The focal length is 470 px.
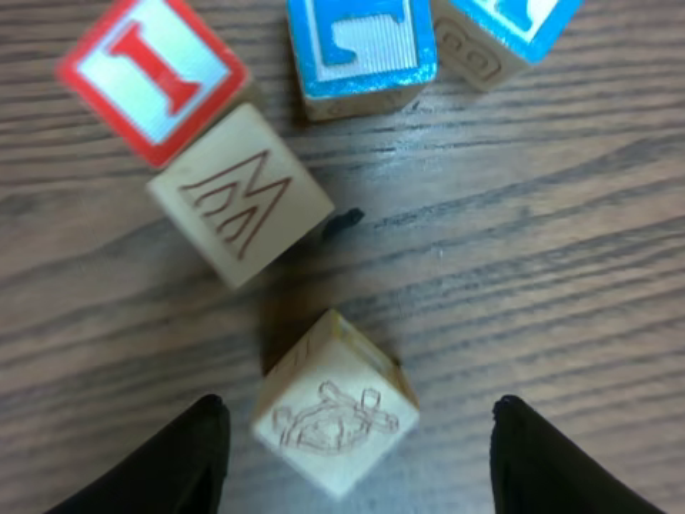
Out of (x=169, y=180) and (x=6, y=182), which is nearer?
(x=169, y=180)

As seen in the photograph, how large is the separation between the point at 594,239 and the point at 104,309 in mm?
145

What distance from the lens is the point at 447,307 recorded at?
0.138 m

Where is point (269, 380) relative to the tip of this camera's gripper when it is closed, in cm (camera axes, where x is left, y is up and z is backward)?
(2.1, 0.0, -3.3)

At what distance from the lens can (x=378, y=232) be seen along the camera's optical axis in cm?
13.4

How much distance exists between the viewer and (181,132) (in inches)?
3.90

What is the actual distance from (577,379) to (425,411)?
0.048 m

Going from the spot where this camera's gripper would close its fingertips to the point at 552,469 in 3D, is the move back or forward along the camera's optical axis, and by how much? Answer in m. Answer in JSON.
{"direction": "back", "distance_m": 0.029}

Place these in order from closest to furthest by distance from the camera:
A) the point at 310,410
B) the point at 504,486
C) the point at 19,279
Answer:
the point at 504,486 < the point at 310,410 < the point at 19,279

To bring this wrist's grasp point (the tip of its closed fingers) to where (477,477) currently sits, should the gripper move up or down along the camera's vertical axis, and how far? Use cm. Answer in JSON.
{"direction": "down", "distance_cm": 3.6}

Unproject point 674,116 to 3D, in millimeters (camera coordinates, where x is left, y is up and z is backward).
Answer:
(-97, 41, -133)

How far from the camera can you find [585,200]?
13.5cm

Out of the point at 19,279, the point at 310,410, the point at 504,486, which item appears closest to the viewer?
the point at 504,486

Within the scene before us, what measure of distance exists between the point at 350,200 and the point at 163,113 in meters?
0.054

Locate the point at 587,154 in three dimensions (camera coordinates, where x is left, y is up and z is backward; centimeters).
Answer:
(-7.2, 3.0, -13.3)

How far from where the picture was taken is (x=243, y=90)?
0.100 metres

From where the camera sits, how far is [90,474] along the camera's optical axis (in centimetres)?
14.0

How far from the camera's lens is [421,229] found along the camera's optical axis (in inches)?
5.28

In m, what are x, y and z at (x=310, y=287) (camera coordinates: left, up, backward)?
(0.009, -0.009, -0.135)

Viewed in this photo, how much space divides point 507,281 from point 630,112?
0.199 feet

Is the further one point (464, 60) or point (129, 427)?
point (129, 427)

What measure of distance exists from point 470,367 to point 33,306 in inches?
5.07

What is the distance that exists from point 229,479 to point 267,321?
51 mm

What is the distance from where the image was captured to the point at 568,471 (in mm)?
64

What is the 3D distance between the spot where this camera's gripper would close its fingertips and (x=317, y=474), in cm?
2.5

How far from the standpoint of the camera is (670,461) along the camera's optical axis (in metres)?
0.147
